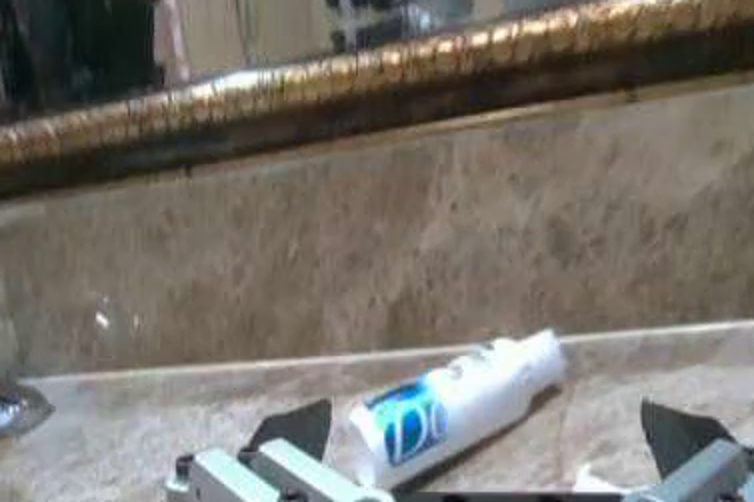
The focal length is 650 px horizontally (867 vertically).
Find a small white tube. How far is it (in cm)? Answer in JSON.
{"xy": [433, 417], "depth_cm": 36.1}
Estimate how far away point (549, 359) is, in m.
0.408
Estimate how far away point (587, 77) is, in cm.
43.6
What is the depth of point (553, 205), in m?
0.456
